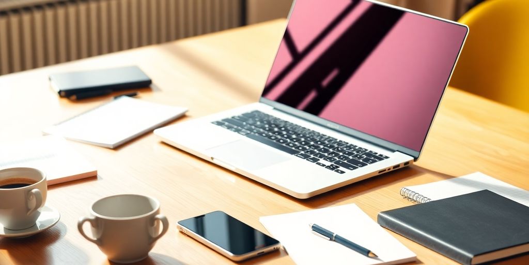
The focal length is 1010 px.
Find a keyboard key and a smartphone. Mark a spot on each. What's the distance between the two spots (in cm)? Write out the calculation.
Keyboard key: pixel (271, 144), depth: about 144.8 cm
Smartphone: pixel (228, 235), depth: about 121.0 cm
Gap across the image: about 12.0 cm
Depth gap = 144.8 - 121.0 = 23.8 cm
Distance = sqrt(gap across the image^2 + depth gap^2) = sqrt(12.0^2 + 23.8^2) = 26.7 cm
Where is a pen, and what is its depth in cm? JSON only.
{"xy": [340, 240], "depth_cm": 120.6}
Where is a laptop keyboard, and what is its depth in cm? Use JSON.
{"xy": [300, 142], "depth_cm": 145.6}
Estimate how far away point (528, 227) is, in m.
1.221
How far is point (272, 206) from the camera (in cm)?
130.2
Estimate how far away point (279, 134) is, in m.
1.482
